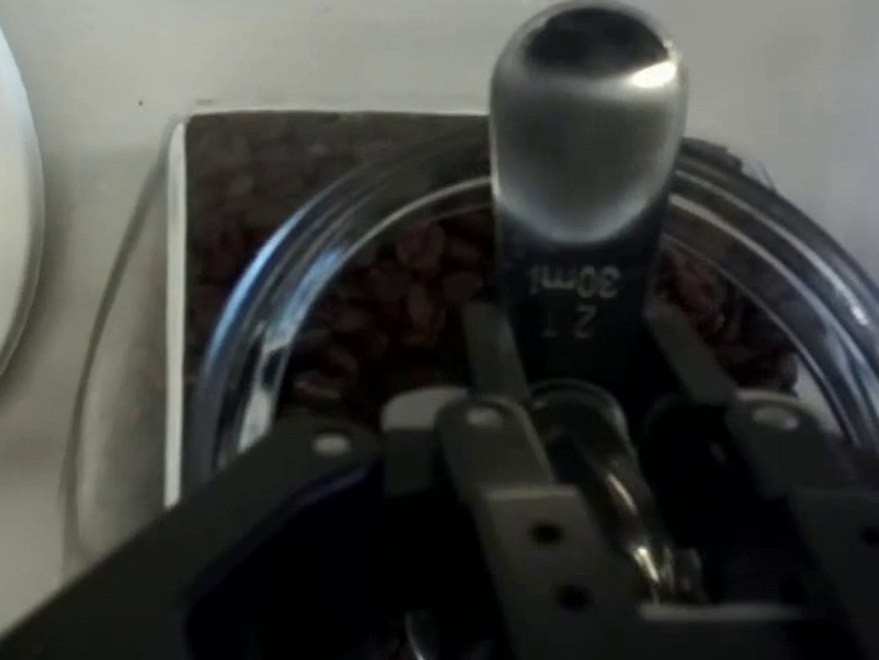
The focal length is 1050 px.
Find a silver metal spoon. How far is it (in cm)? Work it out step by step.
Location: (591, 95)
Edges: (588, 0), (588, 378)
Size in pixels = 378 - 0 = 378 px
Physical size ≈ 5.9 cm
Depth = focal length * physical size / size in pixels = 1050 * 5.9 / 378 = 16.4 cm
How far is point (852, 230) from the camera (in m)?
0.33
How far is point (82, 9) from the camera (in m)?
0.26
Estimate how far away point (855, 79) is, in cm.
30.8
